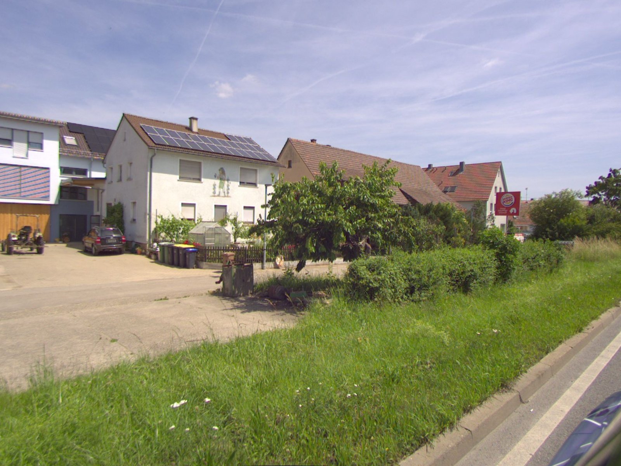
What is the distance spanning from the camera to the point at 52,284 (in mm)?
13250

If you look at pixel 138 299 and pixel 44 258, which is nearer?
pixel 138 299

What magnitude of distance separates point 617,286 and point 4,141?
35978mm

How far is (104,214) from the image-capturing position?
2963cm

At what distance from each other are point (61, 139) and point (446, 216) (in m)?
33.0

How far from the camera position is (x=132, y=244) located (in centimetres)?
2553

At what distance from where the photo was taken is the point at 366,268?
335 inches

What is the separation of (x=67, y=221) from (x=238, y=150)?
52.0ft

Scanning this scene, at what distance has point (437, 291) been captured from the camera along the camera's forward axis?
8.35 metres

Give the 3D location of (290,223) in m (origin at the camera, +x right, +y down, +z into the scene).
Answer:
(-0.50, -0.24, 9.59)

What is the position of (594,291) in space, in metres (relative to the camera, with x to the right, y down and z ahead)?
(6.09, 1.21, 8.71)

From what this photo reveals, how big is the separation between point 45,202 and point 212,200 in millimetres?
14306

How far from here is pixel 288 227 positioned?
378 inches

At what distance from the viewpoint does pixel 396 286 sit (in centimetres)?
857

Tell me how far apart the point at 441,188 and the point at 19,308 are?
5126cm

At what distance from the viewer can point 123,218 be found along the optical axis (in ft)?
87.0

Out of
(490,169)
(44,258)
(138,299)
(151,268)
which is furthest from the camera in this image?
(490,169)

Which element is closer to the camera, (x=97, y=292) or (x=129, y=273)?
(x=97, y=292)

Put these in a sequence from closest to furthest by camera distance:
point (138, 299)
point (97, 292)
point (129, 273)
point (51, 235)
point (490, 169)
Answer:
point (138, 299)
point (97, 292)
point (129, 273)
point (51, 235)
point (490, 169)

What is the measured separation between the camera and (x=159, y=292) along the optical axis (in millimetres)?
12052

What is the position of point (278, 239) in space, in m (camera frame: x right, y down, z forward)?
(-0.86, 0.18, 10.33)

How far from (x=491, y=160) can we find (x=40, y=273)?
61.9 m
